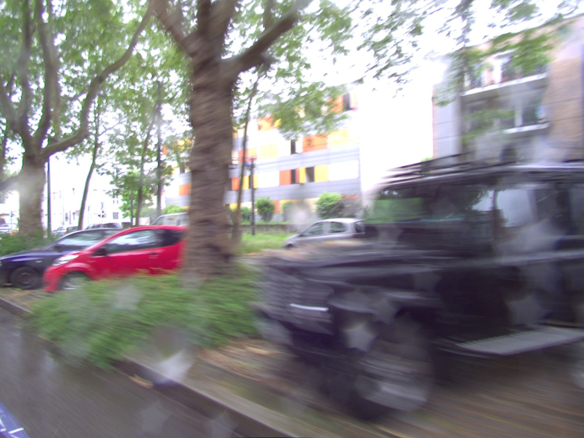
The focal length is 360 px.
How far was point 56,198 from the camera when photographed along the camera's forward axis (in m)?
61.5

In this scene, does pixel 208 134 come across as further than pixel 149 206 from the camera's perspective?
No

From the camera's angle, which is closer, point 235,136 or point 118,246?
point 235,136

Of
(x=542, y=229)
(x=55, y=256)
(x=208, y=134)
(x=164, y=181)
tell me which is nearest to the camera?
(x=542, y=229)

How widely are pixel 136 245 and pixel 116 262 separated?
0.51 meters

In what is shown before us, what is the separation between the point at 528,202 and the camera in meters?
3.37

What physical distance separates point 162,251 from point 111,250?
3.32 feet

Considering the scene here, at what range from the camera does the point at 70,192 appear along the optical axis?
58.0 meters

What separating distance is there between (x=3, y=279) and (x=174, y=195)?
129 ft

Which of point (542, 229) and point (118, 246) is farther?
point (118, 246)

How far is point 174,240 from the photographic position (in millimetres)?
7839

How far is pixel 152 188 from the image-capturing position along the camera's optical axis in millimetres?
23022

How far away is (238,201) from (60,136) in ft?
88.5

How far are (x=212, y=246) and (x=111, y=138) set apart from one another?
29.7 metres

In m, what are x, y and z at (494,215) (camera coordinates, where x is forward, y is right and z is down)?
(2.78, 1.50, -0.03)

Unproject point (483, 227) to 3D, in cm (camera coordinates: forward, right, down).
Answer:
(280, 142, 6)

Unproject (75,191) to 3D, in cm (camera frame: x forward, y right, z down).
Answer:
(5660, -3468, -424)

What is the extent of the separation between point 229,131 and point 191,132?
581 mm

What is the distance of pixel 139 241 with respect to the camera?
762 cm

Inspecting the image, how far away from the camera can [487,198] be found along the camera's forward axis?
280cm

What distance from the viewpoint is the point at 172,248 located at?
7772mm

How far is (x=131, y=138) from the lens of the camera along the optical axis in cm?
2678

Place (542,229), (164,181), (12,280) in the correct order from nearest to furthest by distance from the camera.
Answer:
(542,229), (12,280), (164,181)
